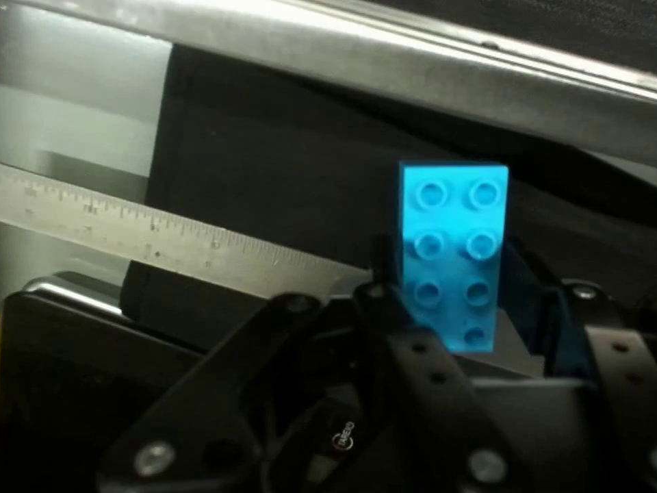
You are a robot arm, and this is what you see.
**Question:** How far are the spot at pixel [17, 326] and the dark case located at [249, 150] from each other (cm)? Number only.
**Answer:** 15.1

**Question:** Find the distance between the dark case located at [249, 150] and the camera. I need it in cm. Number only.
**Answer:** 21.9

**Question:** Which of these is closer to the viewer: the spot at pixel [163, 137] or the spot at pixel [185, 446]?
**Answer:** spot at pixel [185, 446]

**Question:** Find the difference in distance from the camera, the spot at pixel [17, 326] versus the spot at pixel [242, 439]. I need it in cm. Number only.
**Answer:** 17.8

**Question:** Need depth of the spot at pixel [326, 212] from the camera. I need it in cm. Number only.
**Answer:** 22.1

